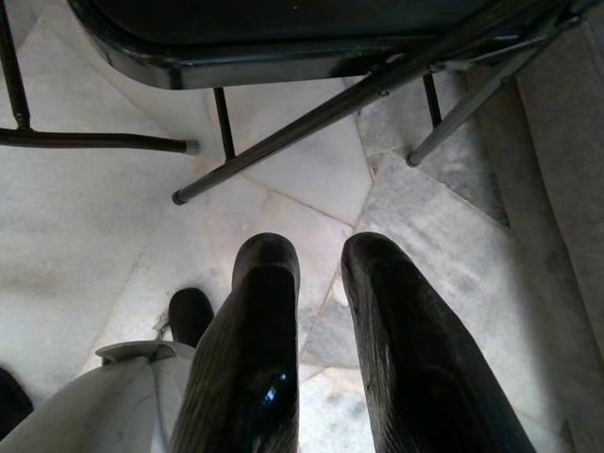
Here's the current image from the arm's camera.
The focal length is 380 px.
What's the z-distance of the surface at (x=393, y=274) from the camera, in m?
0.076 m
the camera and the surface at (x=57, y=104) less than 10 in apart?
No
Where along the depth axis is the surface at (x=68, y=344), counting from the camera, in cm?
60.8 cm
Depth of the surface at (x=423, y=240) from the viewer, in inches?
27.1 in
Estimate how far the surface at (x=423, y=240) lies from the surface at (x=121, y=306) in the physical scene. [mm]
527 mm
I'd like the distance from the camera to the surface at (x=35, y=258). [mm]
610 mm
